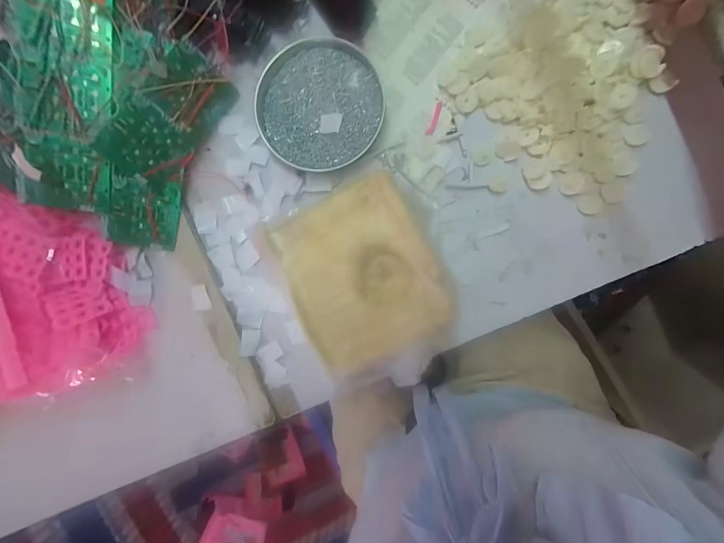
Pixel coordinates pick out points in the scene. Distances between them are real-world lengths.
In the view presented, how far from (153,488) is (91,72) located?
125.2cm

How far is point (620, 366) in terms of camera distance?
0.802m

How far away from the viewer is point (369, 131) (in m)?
0.346

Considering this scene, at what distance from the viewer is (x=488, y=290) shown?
1.182 ft

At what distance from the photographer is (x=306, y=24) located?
0.366 m

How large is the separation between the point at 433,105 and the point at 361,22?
0.118 m

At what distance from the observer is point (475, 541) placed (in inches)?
7.93

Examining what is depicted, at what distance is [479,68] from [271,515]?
1275mm

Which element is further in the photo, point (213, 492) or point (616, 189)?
point (213, 492)

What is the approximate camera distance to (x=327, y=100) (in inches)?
13.86

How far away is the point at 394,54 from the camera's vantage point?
358mm

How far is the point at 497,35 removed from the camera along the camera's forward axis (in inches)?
13.37

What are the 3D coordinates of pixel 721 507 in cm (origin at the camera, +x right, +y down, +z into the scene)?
(19.2, 12.6, 17.5)

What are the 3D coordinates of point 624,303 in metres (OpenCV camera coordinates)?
(0.585, 0.072, 0.731)

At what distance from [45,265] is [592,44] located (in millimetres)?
604

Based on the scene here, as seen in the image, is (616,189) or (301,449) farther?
(301,449)

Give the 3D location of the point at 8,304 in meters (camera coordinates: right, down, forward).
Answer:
(-0.358, 0.034, 0.332)

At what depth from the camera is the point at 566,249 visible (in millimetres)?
348

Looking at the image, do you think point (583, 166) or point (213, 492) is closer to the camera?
point (583, 166)

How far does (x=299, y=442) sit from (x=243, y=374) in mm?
845

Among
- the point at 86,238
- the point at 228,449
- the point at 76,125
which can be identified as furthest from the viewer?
the point at 228,449

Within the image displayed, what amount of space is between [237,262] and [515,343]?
0.358 metres

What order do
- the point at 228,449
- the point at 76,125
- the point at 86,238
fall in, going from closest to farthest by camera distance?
1. the point at 76,125
2. the point at 86,238
3. the point at 228,449
